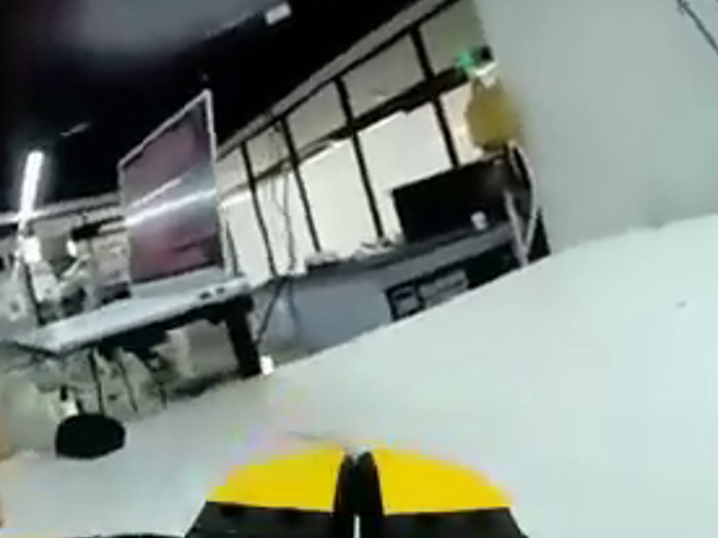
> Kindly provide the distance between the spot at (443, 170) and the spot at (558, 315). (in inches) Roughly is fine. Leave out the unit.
144
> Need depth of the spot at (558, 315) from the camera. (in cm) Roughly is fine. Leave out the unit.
63
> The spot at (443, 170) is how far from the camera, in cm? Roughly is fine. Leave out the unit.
418
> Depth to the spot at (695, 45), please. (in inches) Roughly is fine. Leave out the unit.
84
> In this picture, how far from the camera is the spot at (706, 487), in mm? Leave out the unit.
201
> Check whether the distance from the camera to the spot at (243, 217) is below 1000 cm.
yes
